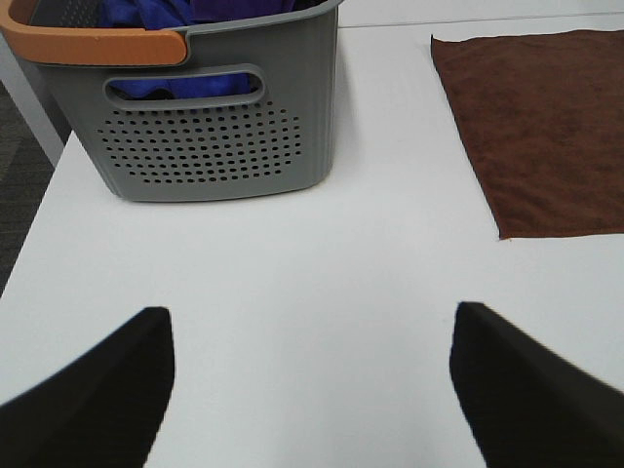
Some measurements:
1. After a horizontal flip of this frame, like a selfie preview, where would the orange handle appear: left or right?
right
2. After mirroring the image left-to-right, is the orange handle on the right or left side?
right
